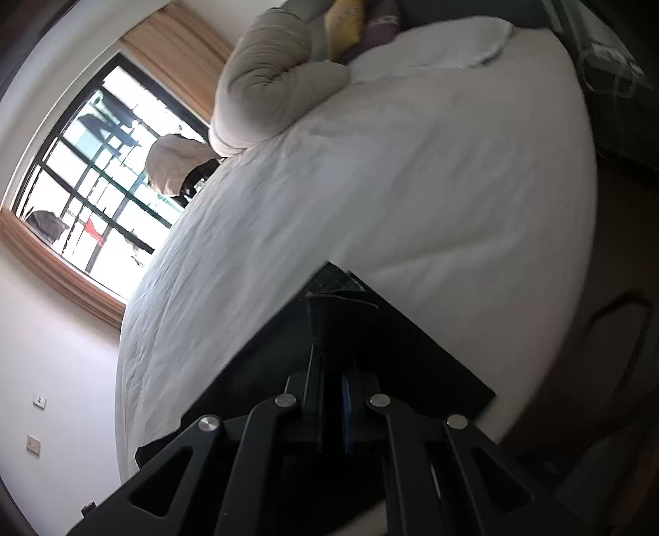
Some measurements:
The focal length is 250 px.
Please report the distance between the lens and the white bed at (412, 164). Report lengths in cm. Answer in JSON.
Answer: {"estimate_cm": 32.8}
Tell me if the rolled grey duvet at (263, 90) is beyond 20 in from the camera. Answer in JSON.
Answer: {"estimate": true}
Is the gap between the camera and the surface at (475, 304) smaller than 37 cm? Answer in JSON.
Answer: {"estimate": true}
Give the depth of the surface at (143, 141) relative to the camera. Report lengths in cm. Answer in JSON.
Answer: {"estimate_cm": 242.4}
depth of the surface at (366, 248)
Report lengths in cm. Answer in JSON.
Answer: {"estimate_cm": 29.4}
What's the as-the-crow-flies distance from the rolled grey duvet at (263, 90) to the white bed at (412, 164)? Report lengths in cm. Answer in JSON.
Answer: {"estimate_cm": 87.7}
